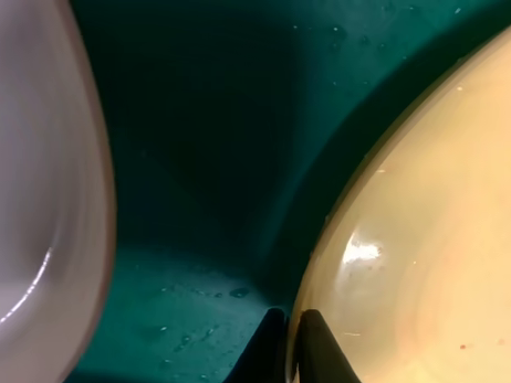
left/right distance from the fingertips to the white plate at (27, 237)
57 mm left
